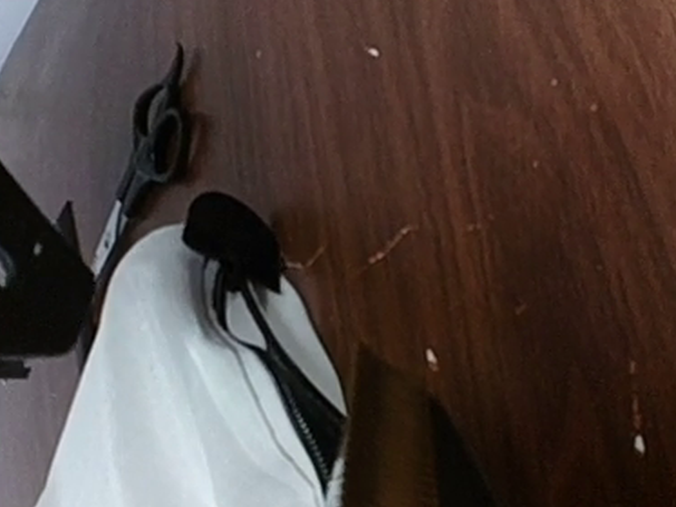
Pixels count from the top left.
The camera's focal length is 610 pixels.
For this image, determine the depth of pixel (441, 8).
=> ~6.1 in.
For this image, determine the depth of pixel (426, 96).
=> ~6.1 in.
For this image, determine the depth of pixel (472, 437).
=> ~5.4 in.
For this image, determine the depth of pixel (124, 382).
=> ~6.1 in.
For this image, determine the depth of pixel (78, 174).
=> ~13.1 in.
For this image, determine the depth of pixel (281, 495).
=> ~5.8 in.
